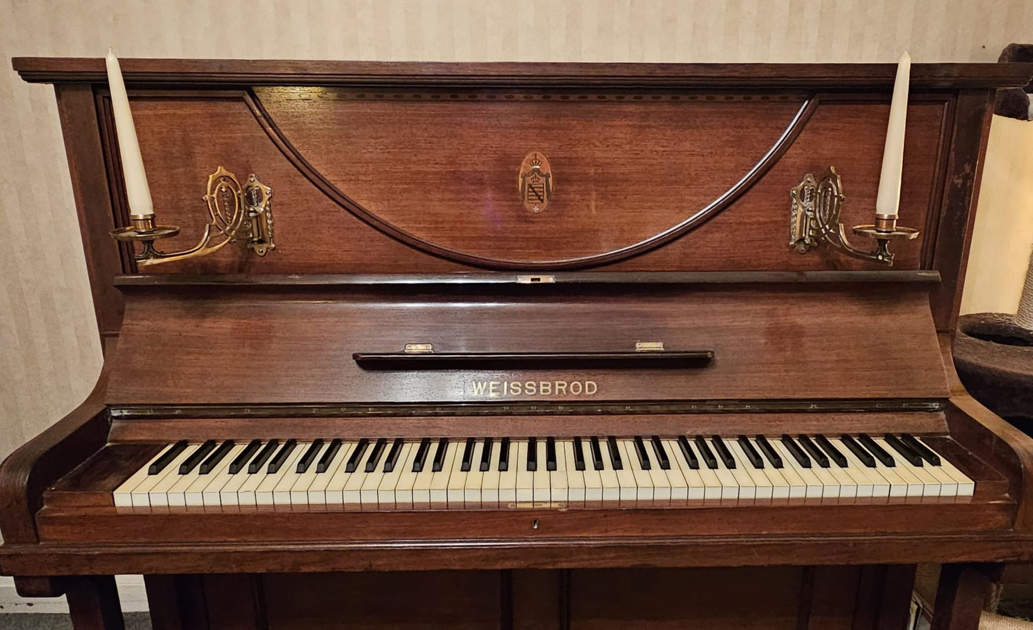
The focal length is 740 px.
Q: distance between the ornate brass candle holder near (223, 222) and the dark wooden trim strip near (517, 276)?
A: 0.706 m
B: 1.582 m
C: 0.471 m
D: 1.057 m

C: 0.471 m

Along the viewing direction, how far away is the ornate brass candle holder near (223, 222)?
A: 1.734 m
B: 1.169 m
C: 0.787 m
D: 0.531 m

B: 1.169 m

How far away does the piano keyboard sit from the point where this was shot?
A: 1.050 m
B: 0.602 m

A: 1.050 m

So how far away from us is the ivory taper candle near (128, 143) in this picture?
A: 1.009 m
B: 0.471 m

A: 1.009 m

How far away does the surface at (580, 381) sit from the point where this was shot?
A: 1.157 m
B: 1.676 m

A: 1.157 m

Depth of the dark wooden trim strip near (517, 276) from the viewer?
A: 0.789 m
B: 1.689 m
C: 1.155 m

C: 1.155 m

